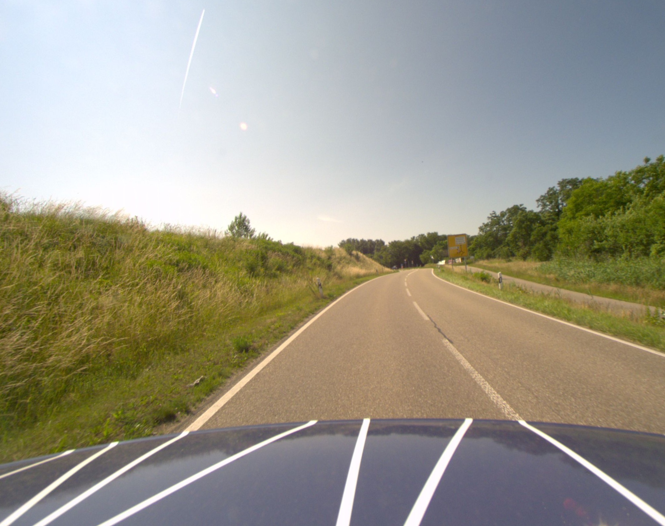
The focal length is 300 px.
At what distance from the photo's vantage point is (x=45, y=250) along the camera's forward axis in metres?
9.06

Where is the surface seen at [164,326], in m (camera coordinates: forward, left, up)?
(7.78, 3.97, -1.53)

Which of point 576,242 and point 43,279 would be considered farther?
point 576,242

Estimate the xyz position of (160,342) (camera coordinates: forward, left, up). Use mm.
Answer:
(6916, 3614, -1699)

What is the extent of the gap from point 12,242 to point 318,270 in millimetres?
20621

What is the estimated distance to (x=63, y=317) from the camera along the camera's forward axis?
6442mm

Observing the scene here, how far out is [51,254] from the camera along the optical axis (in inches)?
381

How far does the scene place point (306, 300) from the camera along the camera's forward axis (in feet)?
50.8

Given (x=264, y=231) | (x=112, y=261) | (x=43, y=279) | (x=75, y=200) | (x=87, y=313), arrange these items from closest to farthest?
(x=87, y=313) → (x=43, y=279) → (x=112, y=261) → (x=75, y=200) → (x=264, y=231)

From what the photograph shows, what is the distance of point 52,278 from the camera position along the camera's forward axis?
7537mm

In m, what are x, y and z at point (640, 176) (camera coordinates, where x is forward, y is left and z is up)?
(33.51, -38.42, 10.77)

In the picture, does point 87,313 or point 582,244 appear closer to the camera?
point 87,313

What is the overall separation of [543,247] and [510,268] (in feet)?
40.0

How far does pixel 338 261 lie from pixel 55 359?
34638 mm

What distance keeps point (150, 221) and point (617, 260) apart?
32.1 metres

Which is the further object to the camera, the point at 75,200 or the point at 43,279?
the point at 75,200

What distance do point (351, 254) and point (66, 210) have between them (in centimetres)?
4085

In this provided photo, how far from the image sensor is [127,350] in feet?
20.3

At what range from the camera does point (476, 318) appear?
761cm

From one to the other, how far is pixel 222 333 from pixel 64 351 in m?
3.74

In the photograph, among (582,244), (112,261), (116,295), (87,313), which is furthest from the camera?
(582,244)

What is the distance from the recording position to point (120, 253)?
11421mm

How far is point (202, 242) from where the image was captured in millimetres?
18302
